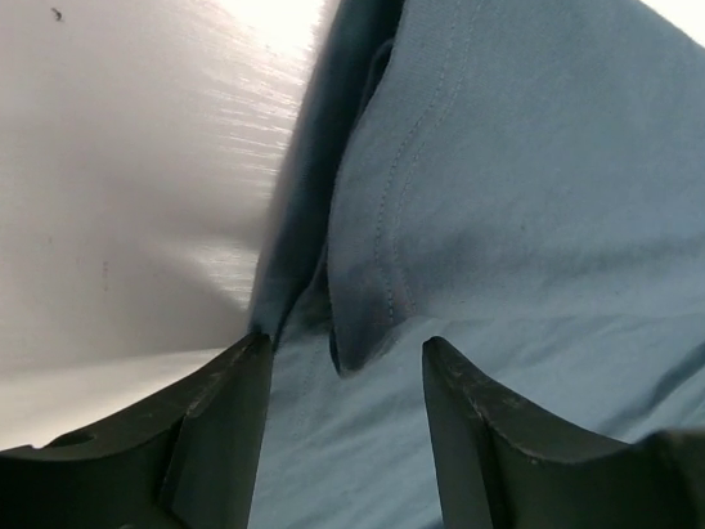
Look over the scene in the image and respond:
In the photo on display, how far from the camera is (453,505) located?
9.2 cm

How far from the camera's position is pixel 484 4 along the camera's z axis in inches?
4.96

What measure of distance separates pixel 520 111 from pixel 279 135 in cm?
7.6

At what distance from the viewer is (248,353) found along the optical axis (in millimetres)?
120

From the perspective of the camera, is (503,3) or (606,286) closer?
(503,3)

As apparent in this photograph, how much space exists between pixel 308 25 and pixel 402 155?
0.04m

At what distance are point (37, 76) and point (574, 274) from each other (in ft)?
0.63

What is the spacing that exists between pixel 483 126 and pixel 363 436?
0.13 m

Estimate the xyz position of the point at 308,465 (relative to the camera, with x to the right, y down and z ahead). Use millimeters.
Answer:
(-17, 79, 196)

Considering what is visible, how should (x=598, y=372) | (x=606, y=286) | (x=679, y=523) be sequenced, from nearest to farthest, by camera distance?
1. (x=679, y=523)
2. (x=606, y=286)
3. (x=598, y=372)

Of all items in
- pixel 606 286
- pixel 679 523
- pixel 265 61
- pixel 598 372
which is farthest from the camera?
pixel 598 372

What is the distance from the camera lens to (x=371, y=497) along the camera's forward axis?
0.24m

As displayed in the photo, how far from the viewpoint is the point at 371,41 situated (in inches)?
4.72

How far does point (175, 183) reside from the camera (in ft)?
0.38

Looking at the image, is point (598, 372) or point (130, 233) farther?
point (598, 372)

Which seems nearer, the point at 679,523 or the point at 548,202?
the point at 679,523

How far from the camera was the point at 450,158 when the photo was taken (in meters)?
0.15

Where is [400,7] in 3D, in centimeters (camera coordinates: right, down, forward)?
(1.1, -6.0, 11.8)

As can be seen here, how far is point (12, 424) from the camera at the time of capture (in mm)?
131

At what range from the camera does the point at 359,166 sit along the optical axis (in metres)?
0.13

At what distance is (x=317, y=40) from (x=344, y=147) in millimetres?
27

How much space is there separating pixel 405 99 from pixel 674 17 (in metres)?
0.10

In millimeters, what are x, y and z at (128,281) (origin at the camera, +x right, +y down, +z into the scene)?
(-55, 4, 125)
